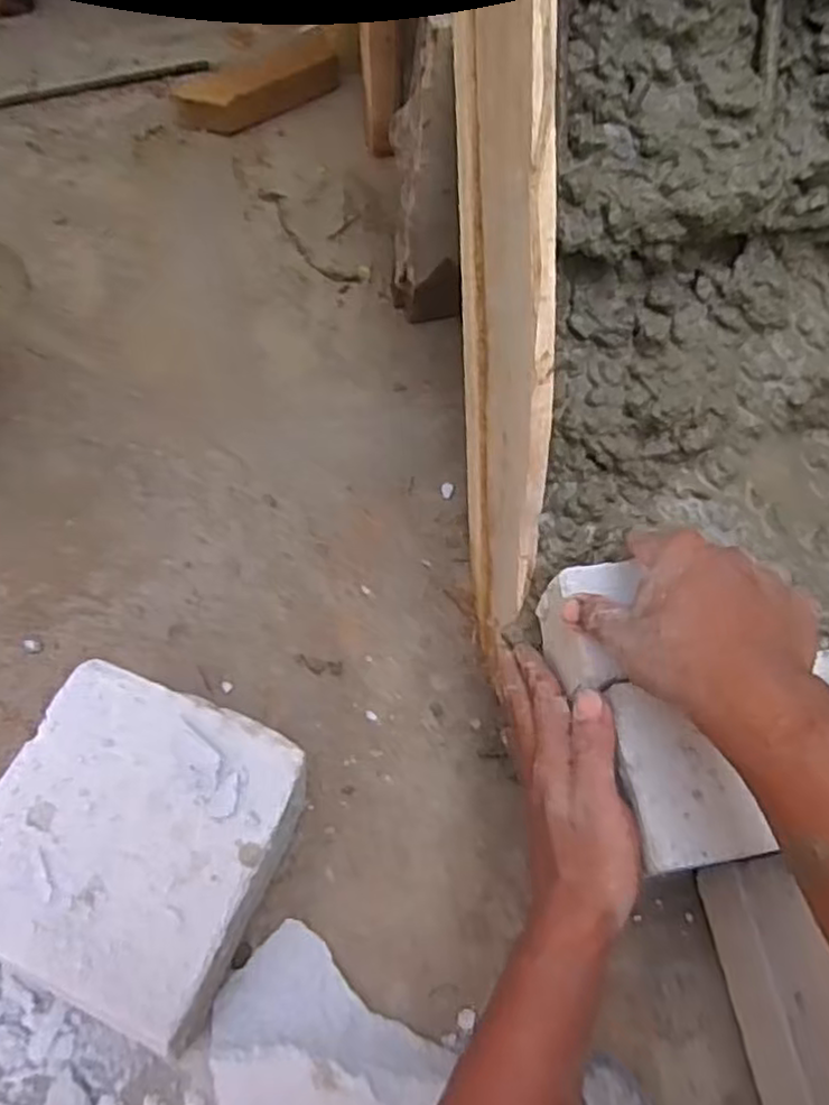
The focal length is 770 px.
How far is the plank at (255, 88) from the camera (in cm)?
92.9
